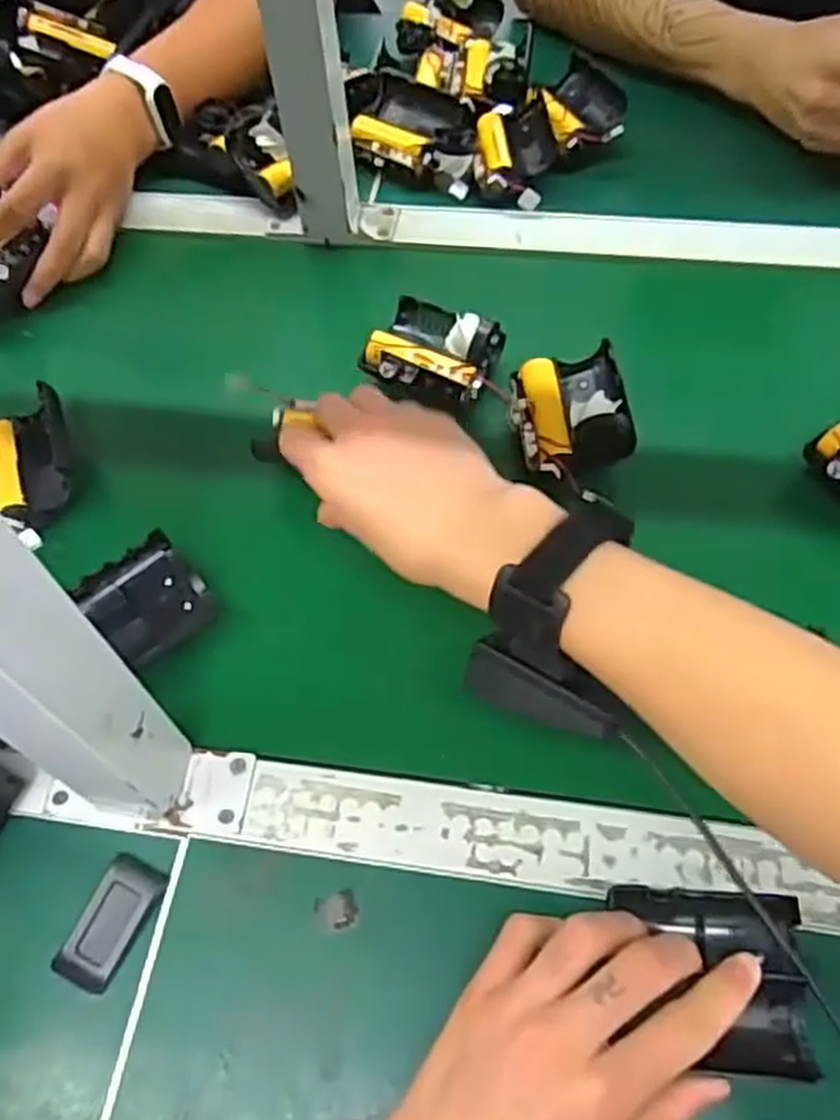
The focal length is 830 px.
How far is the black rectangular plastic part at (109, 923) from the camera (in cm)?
38.4
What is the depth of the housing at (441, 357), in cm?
53.9
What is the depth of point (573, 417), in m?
0.49
